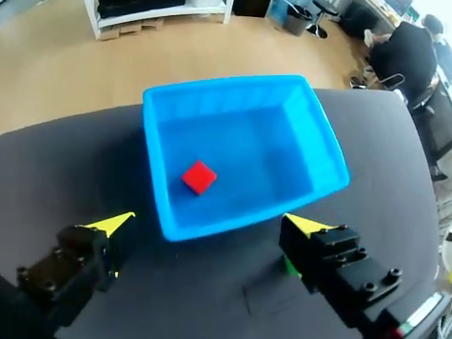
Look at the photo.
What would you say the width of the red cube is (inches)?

approx. 1.2 in

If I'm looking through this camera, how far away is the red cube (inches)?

approx. 8.8 in

